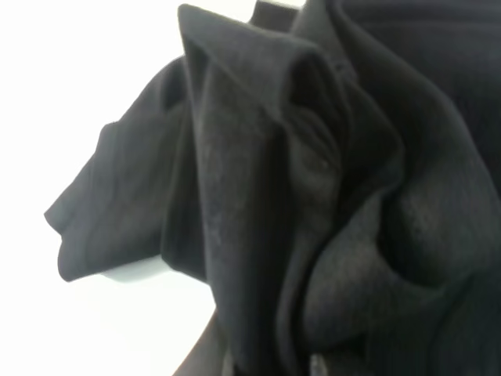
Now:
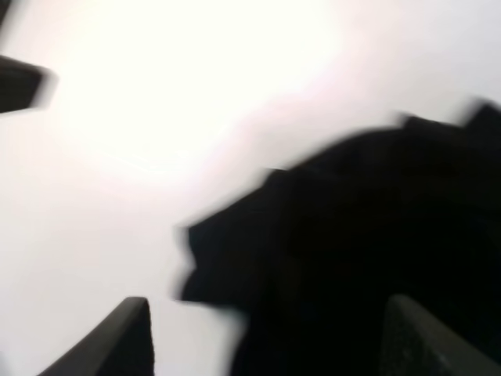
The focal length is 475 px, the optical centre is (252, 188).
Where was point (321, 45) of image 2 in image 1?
out of view
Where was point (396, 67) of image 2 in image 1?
out of view
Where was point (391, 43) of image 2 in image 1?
out of view
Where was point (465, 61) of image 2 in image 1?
out of view
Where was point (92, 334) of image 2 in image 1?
on the gripper
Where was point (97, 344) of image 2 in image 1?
on the gripper
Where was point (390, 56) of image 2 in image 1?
out of view
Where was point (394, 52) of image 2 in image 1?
out of view
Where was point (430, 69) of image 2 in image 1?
out of view
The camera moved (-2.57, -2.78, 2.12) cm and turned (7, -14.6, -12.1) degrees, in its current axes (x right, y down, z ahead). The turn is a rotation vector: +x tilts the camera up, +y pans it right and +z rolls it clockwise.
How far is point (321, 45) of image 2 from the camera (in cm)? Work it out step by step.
In image 1: out of view, so can't triangulate
Estimated depth ≈ 30.3 cm
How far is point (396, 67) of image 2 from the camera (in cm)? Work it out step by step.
In image 1: out of view, so can't triangulate
Estimated depth ≈ 27.2 cm
